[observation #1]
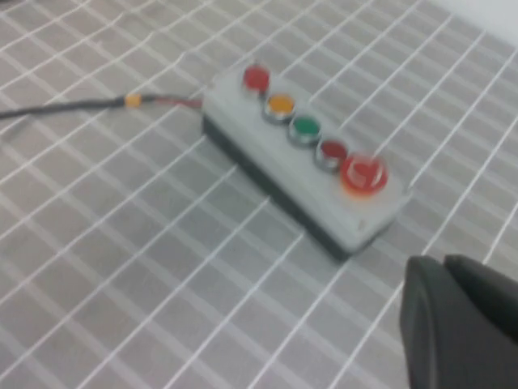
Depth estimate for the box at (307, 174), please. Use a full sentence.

The camera sees the box at (307, 174) at a depth of 0.413 m.

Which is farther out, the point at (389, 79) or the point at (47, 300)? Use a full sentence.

In this photo, of the point at (389, 79) and the point at (47, 300), the more distant one is the point at (389, 79).

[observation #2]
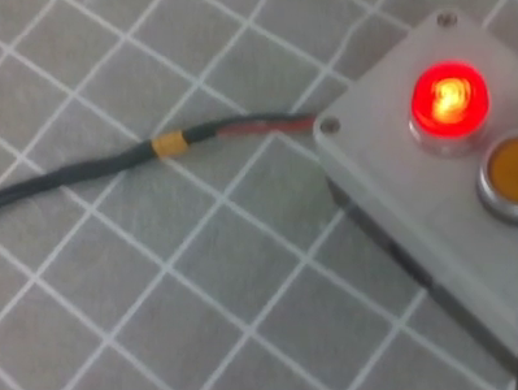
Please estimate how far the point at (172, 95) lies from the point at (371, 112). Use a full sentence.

Going straight from the point at (172, 95) to the point at (371, 112) covers 0.129 m.

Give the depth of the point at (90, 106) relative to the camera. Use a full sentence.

The point at (90, 106) lies at roughly 0.386 m from the camera.

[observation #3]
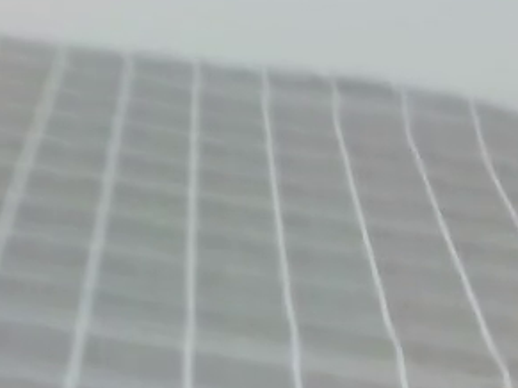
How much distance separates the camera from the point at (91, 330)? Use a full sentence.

The point at (91, 330) is at a depth of 0.450 m.

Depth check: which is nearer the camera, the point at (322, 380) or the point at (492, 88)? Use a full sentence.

Of the point at (322, 380) and the point at (492, 88), the camera is closer to the point at (322, 380).

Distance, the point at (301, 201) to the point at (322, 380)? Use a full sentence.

Taking depth into account, the point at (301, 201) and the point at (322, 380) are 0.160 m apart.

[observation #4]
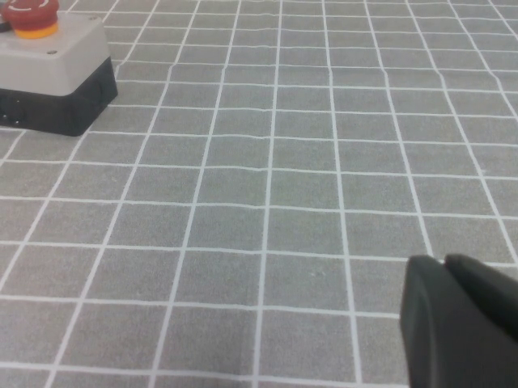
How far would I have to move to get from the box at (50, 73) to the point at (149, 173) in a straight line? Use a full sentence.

The distance from the box at (50, 73) to the point at (149, 173) is 0.096 m.

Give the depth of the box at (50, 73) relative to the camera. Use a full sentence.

From where the picture was taken, the box at (50, 73) is about 0.339 m away.

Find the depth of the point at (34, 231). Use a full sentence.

The camera is separated from the point at (34, 231) by 0.301 m.

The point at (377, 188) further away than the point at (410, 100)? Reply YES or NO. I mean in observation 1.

NO

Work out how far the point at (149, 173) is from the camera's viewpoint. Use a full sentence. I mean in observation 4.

The point at (149, 173) lies at roughly 0.340 m from the camera.

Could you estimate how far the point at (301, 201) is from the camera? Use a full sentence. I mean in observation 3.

The depth at the point at (301, 201) is 0.595 m.

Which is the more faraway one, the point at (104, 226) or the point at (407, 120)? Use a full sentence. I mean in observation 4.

Seen from the camera, of the point at (104, 226) and the point at (407, 120) the further one is the point at (407, 120).

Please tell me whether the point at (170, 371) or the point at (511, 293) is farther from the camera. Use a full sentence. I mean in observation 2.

Of the point at (170, 371) and the point at (511, 293), the camera is farther from the point at (170, 371).

